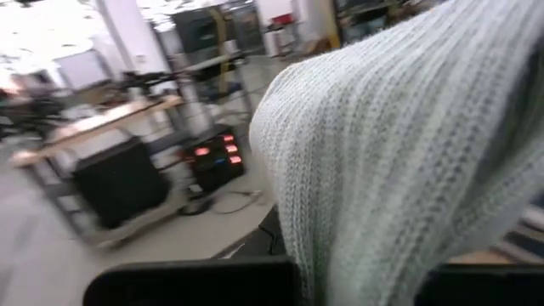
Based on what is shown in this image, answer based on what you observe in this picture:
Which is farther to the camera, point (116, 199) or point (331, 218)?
point (116, 199)

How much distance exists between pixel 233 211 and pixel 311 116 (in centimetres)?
215.5

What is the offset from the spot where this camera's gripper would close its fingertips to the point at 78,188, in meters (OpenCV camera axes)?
(-1.373, 0.201, 1.790)

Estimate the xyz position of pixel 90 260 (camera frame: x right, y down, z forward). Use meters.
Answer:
(-1.391, 0.787, 2.062)

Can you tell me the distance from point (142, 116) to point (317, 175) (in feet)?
8.192

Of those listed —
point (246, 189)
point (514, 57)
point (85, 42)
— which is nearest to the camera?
point (514, 57)

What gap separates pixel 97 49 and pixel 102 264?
7.655ft

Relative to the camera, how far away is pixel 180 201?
2277 mm

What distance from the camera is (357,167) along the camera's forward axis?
0.064 m

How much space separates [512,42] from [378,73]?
0.025 meters

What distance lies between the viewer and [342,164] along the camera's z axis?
6.6 centimetres

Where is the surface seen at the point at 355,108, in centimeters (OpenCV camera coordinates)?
(1.8, -1.1, 6.2)

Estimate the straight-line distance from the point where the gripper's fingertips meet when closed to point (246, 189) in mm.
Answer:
2308

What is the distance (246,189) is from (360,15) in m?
3.184

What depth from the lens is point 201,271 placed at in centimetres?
3.5

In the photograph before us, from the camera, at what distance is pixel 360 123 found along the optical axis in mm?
62

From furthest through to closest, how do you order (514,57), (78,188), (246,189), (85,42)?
1. (85,42)
2. (246,189)
3. (78,188)
4. (514,57)

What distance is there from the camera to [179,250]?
6.248 ft

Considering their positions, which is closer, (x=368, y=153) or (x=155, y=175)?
(x=368, y=153)

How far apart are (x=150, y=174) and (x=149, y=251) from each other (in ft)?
1.893

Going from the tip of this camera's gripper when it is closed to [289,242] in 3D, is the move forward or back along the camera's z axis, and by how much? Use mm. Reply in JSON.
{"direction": "back", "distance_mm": 44}

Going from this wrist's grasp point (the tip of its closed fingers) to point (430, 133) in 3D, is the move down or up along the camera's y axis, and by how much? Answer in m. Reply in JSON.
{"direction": "up", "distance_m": 0.024}

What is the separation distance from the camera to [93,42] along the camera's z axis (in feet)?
9.772

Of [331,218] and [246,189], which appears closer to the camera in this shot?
[331,218]

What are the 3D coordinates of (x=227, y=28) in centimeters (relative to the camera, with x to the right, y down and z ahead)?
(-49.0, -134.1, 286.8)

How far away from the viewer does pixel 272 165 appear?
7.5cm

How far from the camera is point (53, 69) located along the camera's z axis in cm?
289.1
